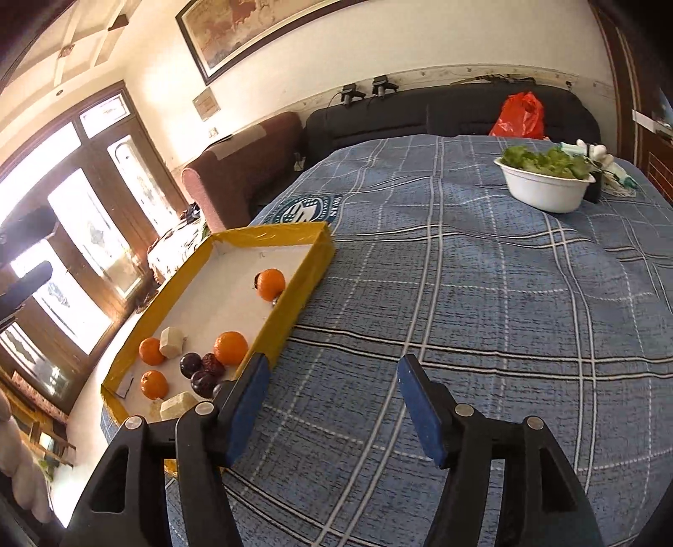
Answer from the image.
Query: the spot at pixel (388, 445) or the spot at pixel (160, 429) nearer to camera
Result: The spot at pixel (160, 429).
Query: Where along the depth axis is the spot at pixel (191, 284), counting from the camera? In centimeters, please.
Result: 37.8 cm.
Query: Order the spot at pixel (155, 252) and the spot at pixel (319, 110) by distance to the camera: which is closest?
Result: The spot at pixel (319, 110).
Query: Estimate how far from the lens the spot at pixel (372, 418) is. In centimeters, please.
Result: 17.2 cm.
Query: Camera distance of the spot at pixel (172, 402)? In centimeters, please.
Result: 19.1 cm.
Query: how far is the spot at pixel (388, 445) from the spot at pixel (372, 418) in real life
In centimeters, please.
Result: 2.5 cm.
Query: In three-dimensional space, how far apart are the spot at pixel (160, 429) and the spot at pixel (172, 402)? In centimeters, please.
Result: 17.0 cm.
